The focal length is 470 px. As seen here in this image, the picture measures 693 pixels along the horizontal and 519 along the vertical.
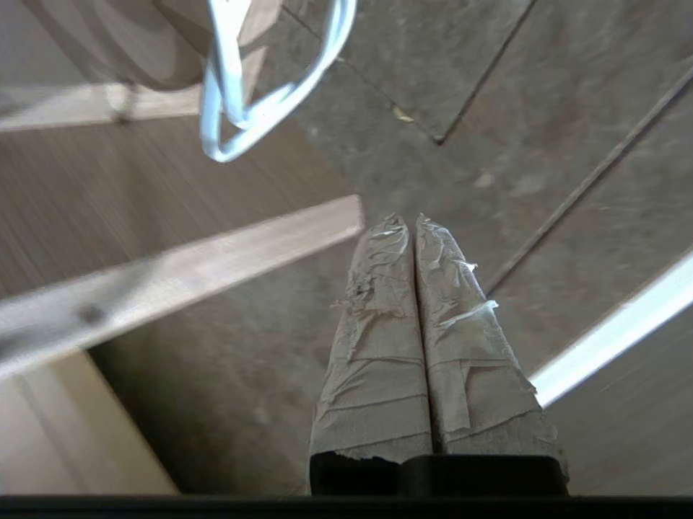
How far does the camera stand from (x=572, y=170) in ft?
0.83

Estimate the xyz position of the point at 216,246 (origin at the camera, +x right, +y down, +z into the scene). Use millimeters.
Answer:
(-51, -5, 189)

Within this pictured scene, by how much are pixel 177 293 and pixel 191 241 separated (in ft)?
0.07

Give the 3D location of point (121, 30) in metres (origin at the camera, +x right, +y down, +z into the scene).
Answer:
(-0.105, -0.107, 0.223)

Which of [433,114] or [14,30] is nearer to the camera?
[14,30]

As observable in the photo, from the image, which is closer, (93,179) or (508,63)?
(93,179)

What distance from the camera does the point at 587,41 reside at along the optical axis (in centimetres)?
23.0

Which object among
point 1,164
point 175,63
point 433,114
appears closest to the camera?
point 1,164

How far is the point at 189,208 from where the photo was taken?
194 mm

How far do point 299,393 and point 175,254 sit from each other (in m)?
0.37

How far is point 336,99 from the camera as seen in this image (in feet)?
1.15

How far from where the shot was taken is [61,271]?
0.15m

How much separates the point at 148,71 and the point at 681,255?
0.898 feet

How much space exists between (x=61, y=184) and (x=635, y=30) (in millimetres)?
258

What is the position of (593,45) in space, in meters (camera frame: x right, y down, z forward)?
(0.124, -0.108, 0.229)

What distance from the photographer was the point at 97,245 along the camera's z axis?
0.545 ft

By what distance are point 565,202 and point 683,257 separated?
0.07 meters

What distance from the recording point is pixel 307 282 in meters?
0.44

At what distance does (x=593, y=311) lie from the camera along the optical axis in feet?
0.88

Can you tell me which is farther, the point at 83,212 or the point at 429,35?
the point at 429,35

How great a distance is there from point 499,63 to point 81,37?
21.0cm

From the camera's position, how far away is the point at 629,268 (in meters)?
0.25

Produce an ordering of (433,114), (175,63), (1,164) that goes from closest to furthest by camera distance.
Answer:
1. (1,164)
2. (175,63)
3. (433,114)
